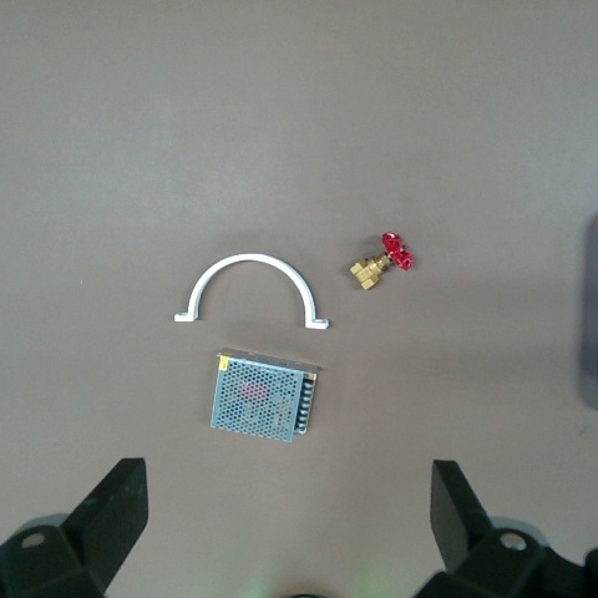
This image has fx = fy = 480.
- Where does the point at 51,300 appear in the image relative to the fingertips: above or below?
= above
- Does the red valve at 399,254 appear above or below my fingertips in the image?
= above
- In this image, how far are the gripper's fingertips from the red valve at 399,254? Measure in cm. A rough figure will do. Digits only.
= 44
